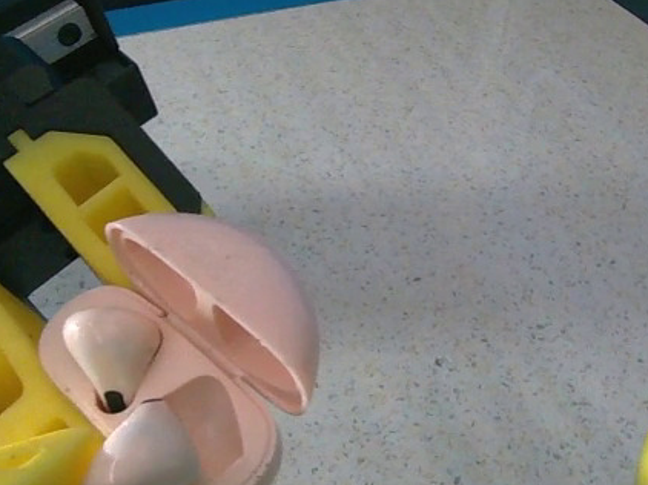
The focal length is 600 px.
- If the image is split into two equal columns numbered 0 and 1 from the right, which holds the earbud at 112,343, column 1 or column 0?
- column 1
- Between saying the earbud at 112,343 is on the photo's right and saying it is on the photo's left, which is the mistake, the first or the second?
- the first
